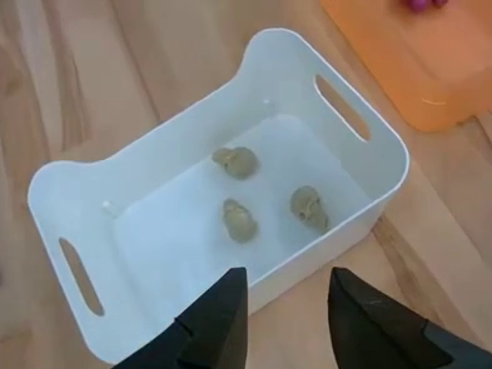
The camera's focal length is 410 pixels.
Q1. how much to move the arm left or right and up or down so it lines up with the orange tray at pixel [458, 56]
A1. 149mm right, 66mm up

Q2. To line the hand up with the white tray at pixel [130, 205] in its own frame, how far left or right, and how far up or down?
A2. 109mm left, 43mm down

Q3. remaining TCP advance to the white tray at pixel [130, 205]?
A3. 203mm

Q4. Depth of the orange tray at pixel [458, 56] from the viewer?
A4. 322mm

